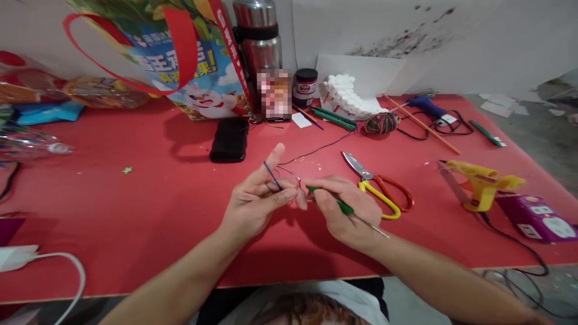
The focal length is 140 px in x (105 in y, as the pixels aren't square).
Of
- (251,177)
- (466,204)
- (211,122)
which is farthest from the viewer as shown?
(211,122)

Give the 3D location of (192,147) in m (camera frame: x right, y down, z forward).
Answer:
(-0.250, -0.055, 0.358)

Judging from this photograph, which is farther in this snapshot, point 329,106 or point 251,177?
point 329,106

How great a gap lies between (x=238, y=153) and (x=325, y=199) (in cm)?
26.2

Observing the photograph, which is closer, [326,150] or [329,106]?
[326,150]

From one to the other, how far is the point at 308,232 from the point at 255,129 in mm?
342

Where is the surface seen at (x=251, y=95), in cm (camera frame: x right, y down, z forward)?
(-10.1, -22.8, 35.6)

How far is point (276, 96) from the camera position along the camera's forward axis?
373mm

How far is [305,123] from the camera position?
39.8 cm

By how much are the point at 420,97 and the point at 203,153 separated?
0.65 meters

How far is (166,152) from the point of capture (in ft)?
1.15

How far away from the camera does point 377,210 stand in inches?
5.87

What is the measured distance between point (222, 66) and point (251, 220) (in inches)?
13.14

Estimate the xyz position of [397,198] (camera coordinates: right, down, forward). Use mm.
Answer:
(217, 94, 290)

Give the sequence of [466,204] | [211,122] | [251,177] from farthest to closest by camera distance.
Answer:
[211,122]
[466,204]
[251,177]

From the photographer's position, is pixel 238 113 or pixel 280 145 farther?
pixel 238 113

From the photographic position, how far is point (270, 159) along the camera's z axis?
165mm

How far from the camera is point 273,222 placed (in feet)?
0.89

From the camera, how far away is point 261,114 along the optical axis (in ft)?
1.20

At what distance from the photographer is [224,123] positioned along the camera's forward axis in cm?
38.3

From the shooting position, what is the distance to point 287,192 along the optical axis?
174mm

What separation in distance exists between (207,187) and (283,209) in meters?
0.18

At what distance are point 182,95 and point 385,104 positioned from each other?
1.766 ft
